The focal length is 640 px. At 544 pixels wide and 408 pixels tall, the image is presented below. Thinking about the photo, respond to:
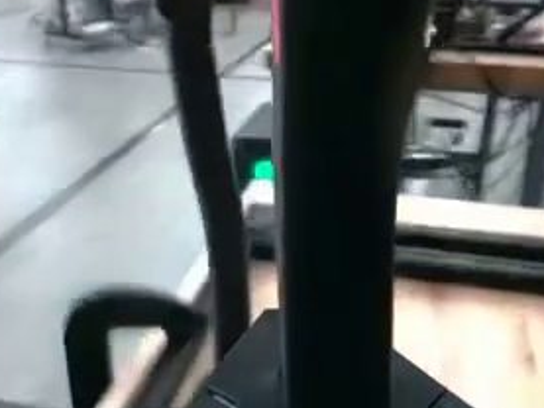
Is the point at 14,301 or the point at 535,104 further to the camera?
the point at 14,301

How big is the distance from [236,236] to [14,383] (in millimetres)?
1627

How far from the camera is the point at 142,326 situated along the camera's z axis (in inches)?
16.99

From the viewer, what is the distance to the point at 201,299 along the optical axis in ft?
1.592

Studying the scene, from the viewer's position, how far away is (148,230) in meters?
2.612

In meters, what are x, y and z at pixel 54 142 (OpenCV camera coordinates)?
(-1.224, -0.344, 3.554)

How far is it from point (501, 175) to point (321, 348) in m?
2.776

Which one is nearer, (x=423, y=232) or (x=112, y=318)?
(x=112, y=318)

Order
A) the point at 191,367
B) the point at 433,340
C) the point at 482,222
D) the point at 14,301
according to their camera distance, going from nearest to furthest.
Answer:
the point at 191,367
the point at 433,340
the point at 482,222
the point at 14,301

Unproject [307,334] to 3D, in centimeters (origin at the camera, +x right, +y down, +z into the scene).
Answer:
(0.3, 1.3, 6.4)

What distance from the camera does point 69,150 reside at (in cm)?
346.3

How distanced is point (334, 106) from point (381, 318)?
2.2cm

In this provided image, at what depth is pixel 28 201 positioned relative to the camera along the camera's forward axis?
2862 millimetres

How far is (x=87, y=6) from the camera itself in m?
5.710

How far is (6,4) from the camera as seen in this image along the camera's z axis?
5723 millimetres

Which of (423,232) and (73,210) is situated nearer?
(423,232)

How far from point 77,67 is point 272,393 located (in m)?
5.375

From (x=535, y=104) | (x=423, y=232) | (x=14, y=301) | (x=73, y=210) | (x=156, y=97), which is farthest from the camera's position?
(x=156, y=97)

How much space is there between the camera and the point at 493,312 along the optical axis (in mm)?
501

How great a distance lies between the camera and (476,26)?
167.0 centimetres

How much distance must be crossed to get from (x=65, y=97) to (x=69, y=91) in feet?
0.565

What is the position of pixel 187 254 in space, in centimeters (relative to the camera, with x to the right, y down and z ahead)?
(-32.4, 19.3, 241.9)

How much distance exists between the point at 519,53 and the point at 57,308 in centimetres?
156.0
